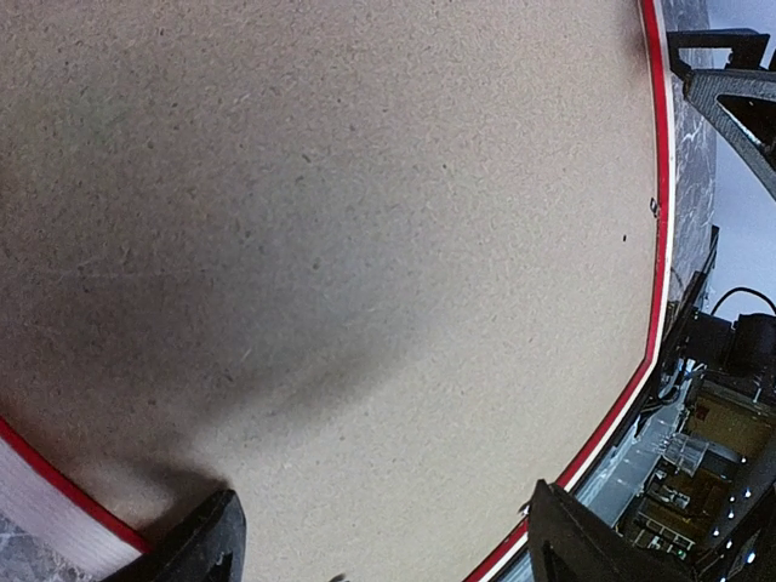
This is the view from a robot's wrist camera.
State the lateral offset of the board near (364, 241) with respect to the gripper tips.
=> From here, 6 mm left.
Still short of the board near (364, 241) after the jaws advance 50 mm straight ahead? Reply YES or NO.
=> NO
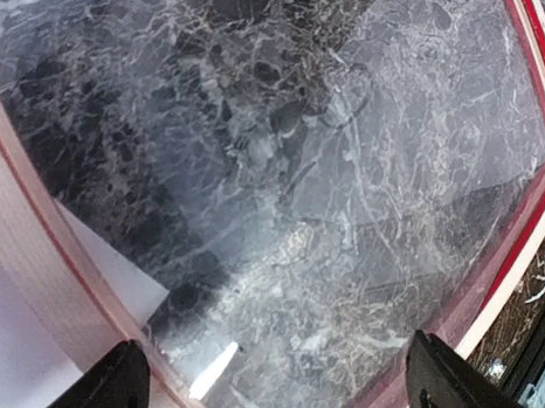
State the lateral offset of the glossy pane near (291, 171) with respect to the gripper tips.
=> From here, 5 mm right.
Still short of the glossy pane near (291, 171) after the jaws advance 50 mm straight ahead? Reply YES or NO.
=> YES
